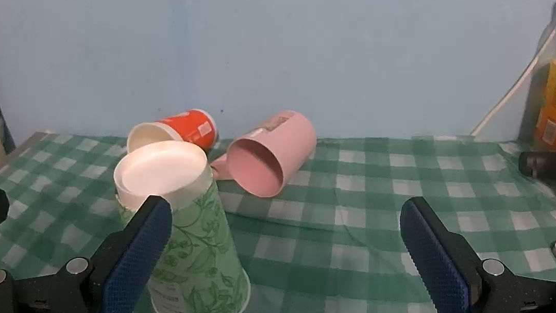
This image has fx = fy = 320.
Q1. How far does the green paper cup at x=197, y=285 lie from the point of view of this shot? In mm, please.
A1. 183 mm.

Q2. How far does the pink cup at x=286, y=129 lie from the point of view of this shot? In mm, please.
A2. 358 mm.

Q3. How far does the red paper cup at x=195, y=127 lie from the point of view of this shot? In mm, please.
A3. 382 mm.

Q4. the pink cup at x=286, y=129 how wide
In mm, please.
A4. 66 mm.

Q5. Sanity check: how long is the pink cup at x=286, y=129 really? In mm, please.
A5. 112 mm.

Q6. If I drew a straight line from the green paper cup at x=197, y=285 to the pink cup at x=286, y=129, how long would it be? In mm, please.
A6. 208 mm.

